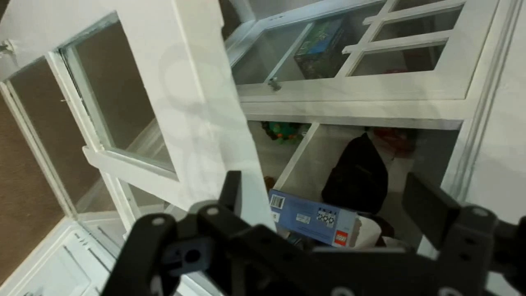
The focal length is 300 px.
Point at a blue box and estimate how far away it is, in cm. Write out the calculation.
Pixel: (318, 220)
Edges: (307, 235), (316, 202)
Span in the image = √((316 − 307)² + (235 − 202)²) = 34 px
Physical span ≈ 5.8 cm
Distance from the camera = focal length × physical span / span in the image = 300 × 5.8 / 34 = 51.2 cm
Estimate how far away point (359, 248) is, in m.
0.447
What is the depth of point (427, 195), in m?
0.138
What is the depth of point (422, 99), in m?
0.534
